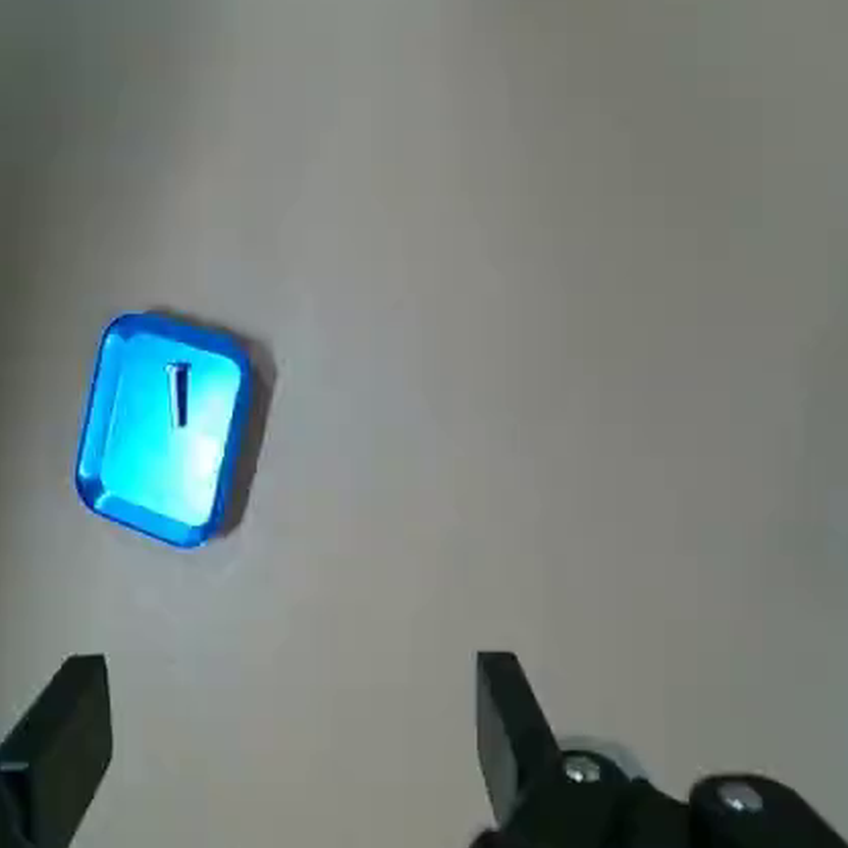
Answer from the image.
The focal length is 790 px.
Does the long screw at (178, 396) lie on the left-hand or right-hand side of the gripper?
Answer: Easy: left.
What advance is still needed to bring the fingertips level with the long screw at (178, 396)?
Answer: Close to 0.245 m.
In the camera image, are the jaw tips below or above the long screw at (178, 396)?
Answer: The jaw tips appear below the long screw at (178, 396) in the camera image.
